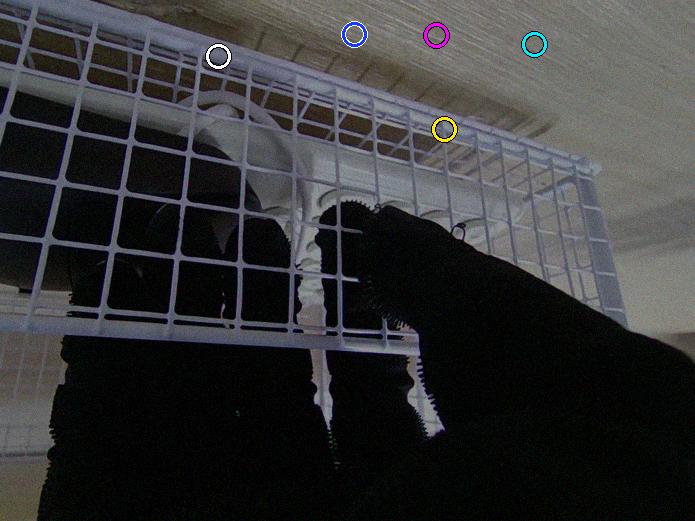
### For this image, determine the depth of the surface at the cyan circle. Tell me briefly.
The surface at the cyan circle sits about 13.6 centimeters away.

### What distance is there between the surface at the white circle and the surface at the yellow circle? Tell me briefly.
It comes to 8.6 centimeters.

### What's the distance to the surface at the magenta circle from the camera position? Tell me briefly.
12.9 centimeters, roughly.

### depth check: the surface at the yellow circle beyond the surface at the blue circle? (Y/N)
Y

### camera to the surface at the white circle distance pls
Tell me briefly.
12.0 centimeters.

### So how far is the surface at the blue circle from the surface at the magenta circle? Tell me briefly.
2.6 centimeters

